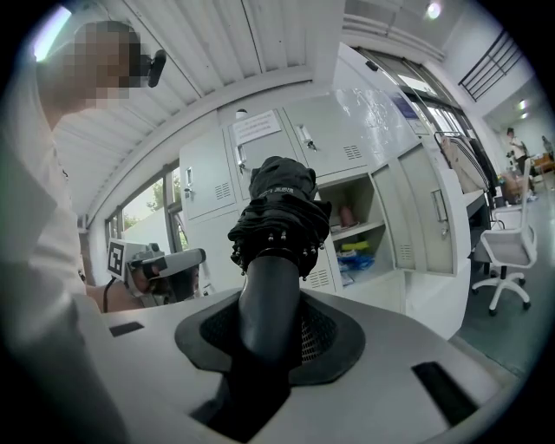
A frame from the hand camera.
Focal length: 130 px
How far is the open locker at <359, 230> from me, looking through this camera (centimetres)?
49.9 centimetres.
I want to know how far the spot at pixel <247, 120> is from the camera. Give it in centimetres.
56.1 centimetres from the camera.
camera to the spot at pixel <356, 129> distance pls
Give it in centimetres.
Roughly 48.6 centimetres from the viewpoint.
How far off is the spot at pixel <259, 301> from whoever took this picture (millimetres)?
I'd estimate 76 millimetres.
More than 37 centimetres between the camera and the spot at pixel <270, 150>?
Yes.
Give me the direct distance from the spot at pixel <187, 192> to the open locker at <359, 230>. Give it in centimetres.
Estimated: 79.9 centimetres.
